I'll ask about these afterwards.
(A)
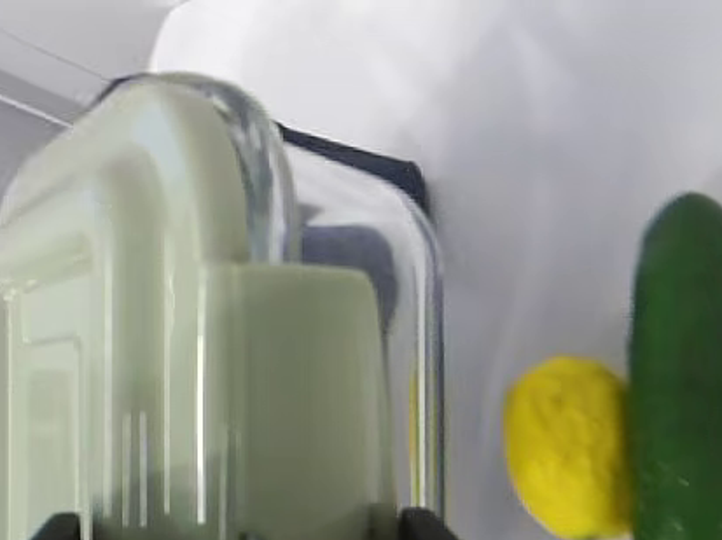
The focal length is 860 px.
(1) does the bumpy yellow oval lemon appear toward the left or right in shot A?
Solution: right
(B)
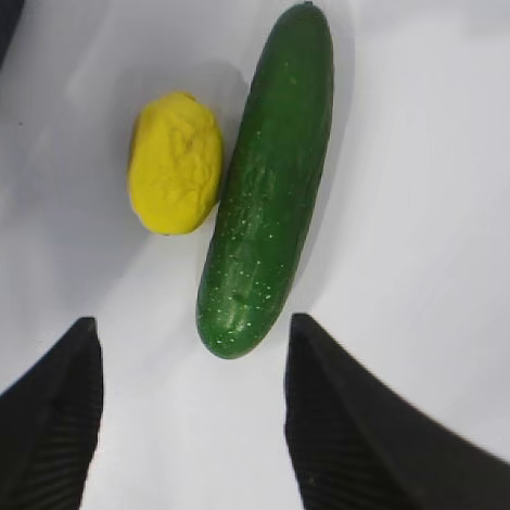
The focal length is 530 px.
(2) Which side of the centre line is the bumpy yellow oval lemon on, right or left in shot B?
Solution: left
